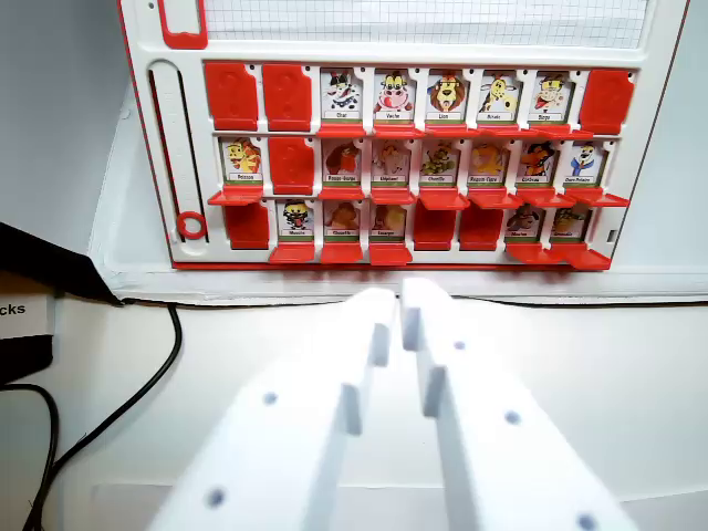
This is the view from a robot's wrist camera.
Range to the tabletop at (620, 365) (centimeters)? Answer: About 27.6 cm.
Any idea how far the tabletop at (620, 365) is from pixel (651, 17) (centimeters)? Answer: About 22.5 cm.
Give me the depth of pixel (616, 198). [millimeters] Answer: About 242 mm.
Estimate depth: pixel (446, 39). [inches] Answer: About 8.7 in.
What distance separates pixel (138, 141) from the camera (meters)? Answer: About 0.320 m.
